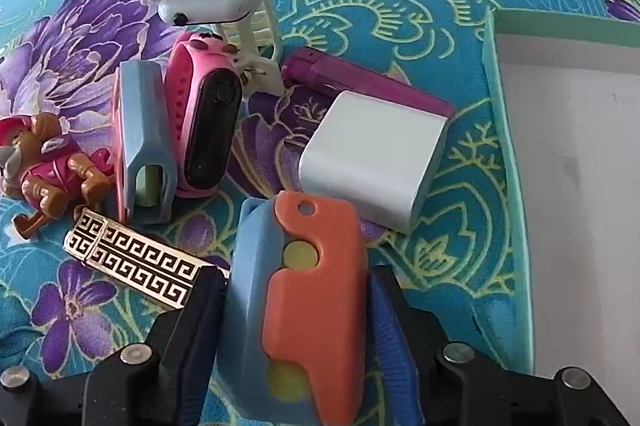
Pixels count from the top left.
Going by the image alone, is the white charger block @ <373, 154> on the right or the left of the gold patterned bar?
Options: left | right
right

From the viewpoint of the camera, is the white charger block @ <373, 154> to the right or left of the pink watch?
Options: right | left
right

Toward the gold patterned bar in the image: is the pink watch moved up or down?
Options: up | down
down

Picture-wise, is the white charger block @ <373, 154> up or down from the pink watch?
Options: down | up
down

